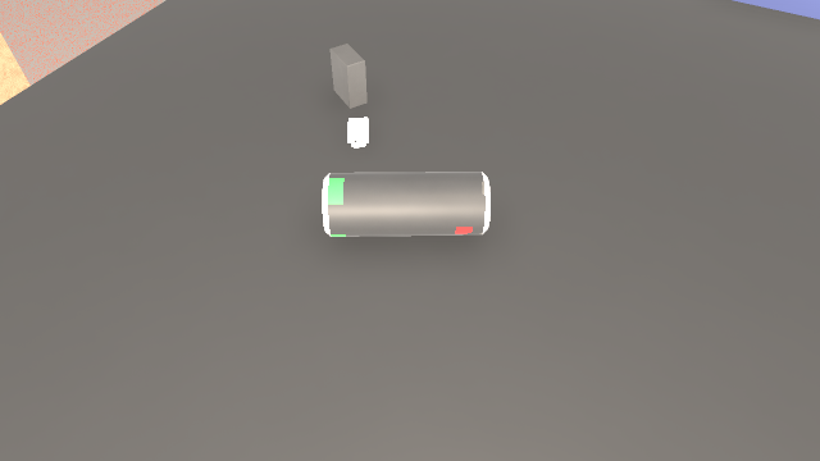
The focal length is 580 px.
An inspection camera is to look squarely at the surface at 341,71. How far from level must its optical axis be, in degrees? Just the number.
1

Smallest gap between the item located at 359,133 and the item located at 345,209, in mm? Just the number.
75

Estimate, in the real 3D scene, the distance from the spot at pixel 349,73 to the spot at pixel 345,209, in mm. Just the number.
185

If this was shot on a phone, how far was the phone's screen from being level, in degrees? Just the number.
41

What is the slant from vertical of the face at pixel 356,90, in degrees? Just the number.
0

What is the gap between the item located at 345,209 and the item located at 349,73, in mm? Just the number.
137

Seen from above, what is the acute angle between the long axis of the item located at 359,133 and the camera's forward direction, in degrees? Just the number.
4

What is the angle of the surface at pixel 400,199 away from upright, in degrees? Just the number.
55

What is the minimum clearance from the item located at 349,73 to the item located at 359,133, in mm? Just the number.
25

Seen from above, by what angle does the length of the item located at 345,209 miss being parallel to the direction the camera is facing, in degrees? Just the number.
87

